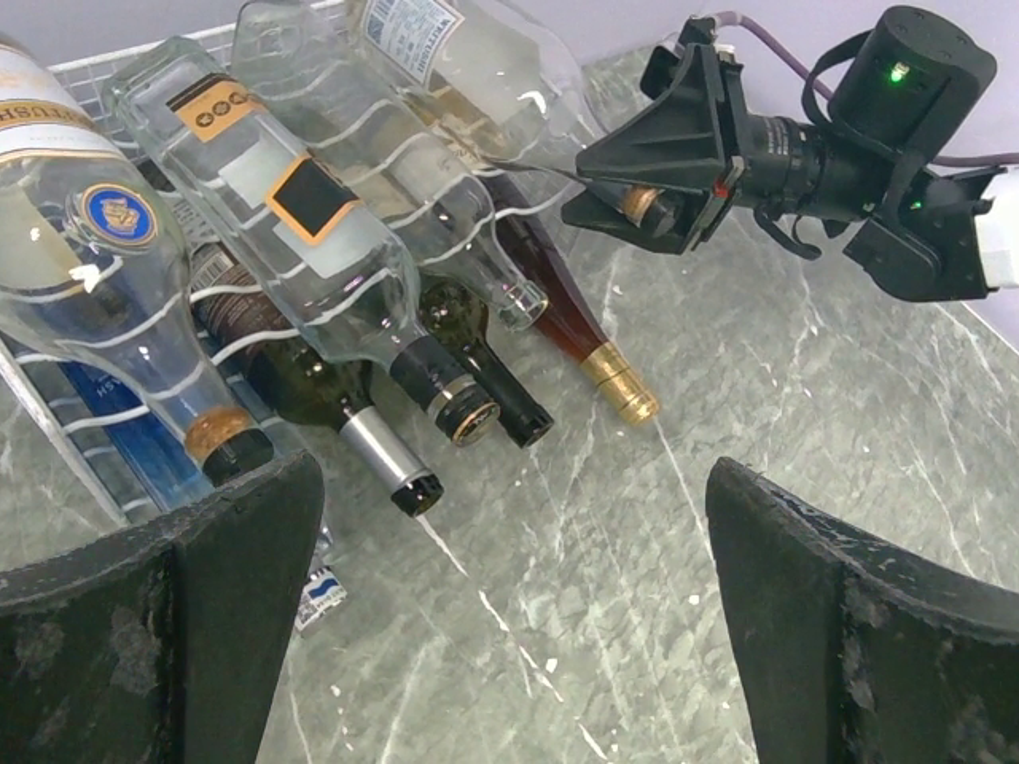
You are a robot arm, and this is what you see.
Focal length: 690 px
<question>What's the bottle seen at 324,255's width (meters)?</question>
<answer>0.063 meters</answer>
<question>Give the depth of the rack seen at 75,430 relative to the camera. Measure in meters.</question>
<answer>0.309 meters</answer>
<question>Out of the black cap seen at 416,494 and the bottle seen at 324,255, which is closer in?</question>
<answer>the bottle</answer>
